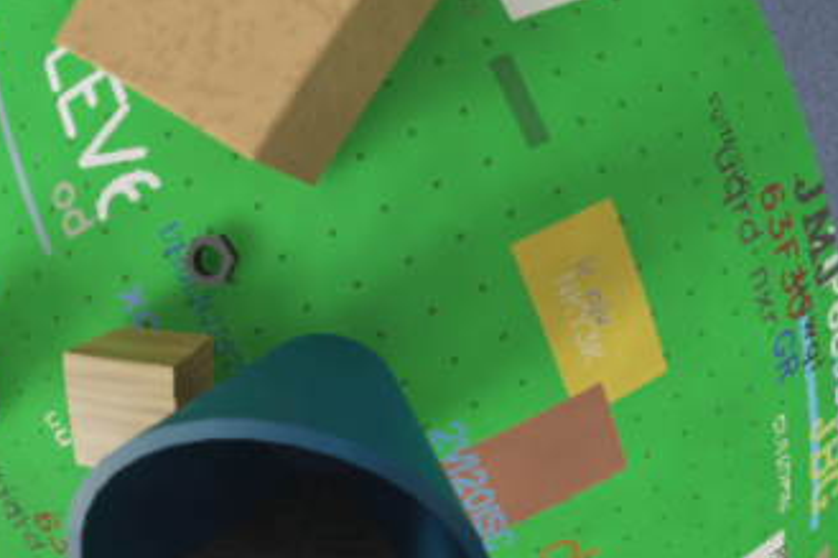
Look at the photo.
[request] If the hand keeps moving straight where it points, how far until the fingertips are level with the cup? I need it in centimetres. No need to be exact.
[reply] 3 cm
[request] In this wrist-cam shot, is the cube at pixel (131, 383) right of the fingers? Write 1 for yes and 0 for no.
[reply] 0
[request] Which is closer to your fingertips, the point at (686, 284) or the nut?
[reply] the nut
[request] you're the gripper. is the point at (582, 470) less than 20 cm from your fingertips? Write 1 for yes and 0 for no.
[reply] 1
